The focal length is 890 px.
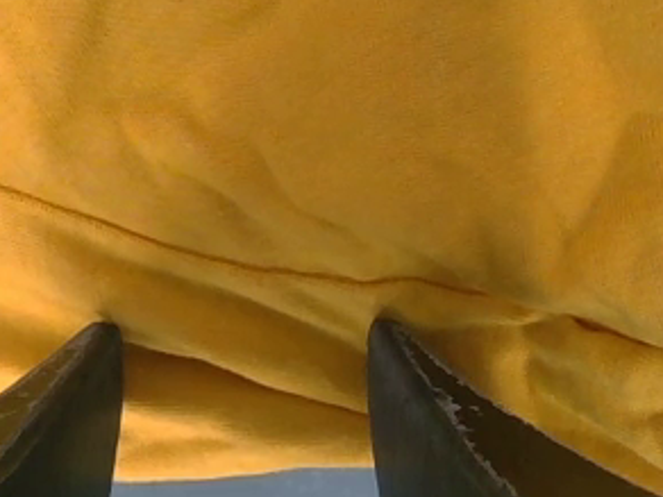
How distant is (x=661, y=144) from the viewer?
0.12m

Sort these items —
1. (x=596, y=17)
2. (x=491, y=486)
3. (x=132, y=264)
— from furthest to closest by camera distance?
1. (x=132, y=264)
2. (x=596, y=17)
3. (x=491, y=486)

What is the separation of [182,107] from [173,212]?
0.02 meters

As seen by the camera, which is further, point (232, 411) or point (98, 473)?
point (232, 411)

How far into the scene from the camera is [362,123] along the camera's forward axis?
12.2 centimetres

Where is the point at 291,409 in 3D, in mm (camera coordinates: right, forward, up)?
(-7, 151, -27)

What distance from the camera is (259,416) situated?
151 millimetres

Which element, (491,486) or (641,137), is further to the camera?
(641,137)

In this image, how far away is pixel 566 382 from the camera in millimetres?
139

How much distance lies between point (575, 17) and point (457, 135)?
2.1cm

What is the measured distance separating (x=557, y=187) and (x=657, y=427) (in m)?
0.04

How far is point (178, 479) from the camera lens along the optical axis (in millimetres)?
162

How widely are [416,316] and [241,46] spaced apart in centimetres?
4.9

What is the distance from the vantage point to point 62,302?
0.464 ft

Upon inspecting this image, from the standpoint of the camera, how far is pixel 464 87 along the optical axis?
0.12 meters

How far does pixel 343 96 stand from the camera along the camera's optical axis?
121 millimetres

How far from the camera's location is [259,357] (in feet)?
0.47

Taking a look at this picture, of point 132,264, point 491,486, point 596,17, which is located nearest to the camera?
point 491,486

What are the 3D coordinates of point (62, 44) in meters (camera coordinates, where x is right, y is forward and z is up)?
(-0.037, 0.120, 0.028)

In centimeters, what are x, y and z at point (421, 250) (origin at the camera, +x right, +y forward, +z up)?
(1.3, 13.1, 0.0)

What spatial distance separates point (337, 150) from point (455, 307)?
0.03 m

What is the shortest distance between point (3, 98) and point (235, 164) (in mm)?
35

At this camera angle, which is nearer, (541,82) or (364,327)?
(541,82)
